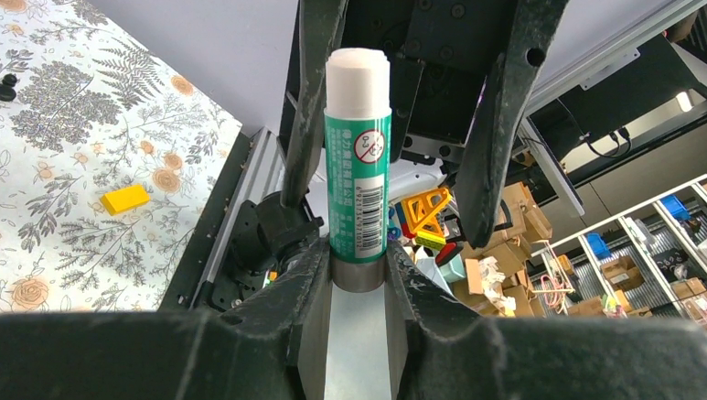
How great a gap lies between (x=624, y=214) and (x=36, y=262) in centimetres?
442.1

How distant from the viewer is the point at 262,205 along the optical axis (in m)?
0.511

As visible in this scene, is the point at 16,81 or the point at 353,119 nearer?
the point at 353,119

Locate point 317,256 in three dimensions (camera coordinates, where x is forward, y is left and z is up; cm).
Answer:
(12.2, 1.1, -1.7)

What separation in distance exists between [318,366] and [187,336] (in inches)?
2.91

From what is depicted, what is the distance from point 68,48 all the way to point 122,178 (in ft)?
0.695

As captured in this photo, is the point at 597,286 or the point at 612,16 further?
the point at 597,286

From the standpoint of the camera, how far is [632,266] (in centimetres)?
348.8

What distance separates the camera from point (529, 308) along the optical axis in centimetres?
313.8

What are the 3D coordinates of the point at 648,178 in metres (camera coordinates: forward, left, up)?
(3.868, -2.985, 0.213)

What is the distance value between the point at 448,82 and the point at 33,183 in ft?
1.521

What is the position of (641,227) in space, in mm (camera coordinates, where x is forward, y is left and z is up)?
(3597, -2712, -258)

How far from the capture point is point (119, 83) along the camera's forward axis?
587 mm

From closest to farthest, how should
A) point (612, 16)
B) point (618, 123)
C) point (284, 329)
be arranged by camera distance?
point (284, 329)
point (612, 16)
point (618, 123)

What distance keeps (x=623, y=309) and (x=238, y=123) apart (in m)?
3.740

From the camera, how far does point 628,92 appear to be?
787 mm

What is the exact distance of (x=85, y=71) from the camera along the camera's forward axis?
0.553 metres

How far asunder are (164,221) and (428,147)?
1.455ft

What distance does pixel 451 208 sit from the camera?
145.0 centimetres

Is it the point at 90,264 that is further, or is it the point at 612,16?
the point at 612,16

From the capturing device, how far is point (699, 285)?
300.8cm

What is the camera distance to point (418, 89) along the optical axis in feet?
0.602

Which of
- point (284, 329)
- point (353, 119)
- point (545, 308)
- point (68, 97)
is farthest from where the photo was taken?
point (545, 308)
